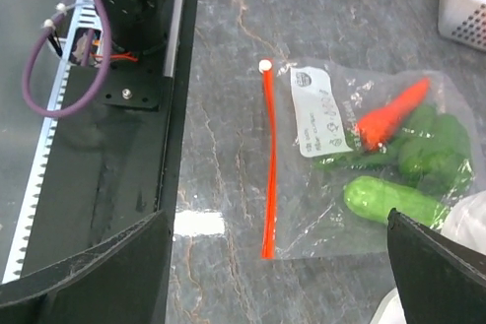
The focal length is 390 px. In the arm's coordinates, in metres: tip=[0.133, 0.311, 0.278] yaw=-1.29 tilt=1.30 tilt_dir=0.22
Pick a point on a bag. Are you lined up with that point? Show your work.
Bag: at (368, 143)
Where the gripper would land if lowered straight down: (224, 299)
Gap right in the picture ~ 0.155 m
Gap up in the picture ~ 0.175 m
Picture right, in the arm's axes = (cos(yaw), sin(yaw)) = (cos(-1.29), sin(-1.29)) = (0.277, -0.961)
Picture up, in the arm's axes = (-sin(yaw), cos(yaw)) = (0.961, 0.277)
Move = gap right * picture right + gap up * picture up = 0.155 * (0.277, -0.961) + 0.175 * (0.961, 0.277) = (0.211, -0.100) m
Goal = tip + move = (0.133, 0.311) + (0.211, -0.100) = (0.344, 0.211) m
Distance to move = sqrt(0.211**2 + (-0.100)**2) = 0.233 m
Lined up (within 0.02 m)? 0.233 >= 0.02, so no
